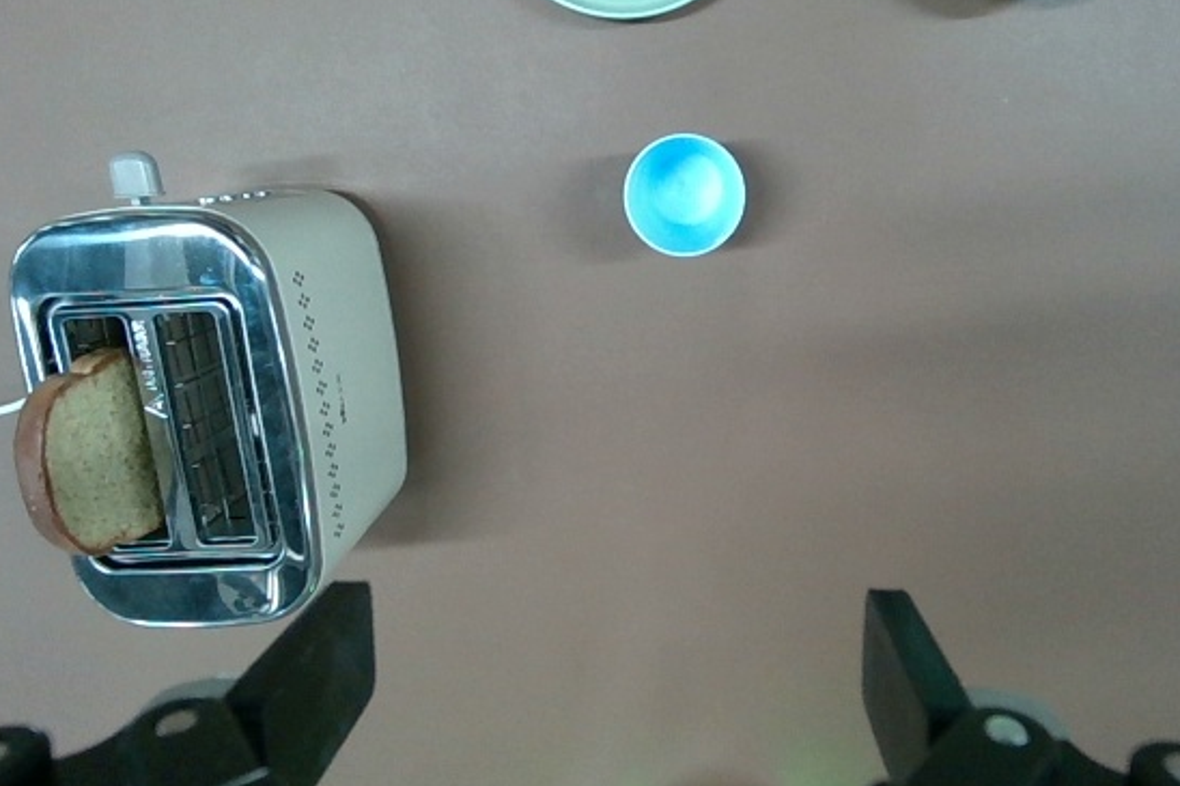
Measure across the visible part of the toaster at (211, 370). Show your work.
Physical size ≈ 25.0 cm
Opposite edges: (183, 202), (253, 621)
Size in pixels = √((253 - 183)² + (621 - 202)²) = 425 px
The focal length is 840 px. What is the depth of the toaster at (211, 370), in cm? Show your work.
Distance from the camera = focal length × physical size / size in pixels = 840 × 25.0 / 425 = 49.4 cm
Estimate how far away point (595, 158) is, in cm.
60.9
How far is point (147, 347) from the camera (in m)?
0.458
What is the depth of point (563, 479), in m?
0.662
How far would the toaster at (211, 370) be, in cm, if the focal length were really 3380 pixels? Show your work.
Distance from the camera = focal length × physical size / size in pixels = 3380 × 25.0 / 425 = 198.8 cm
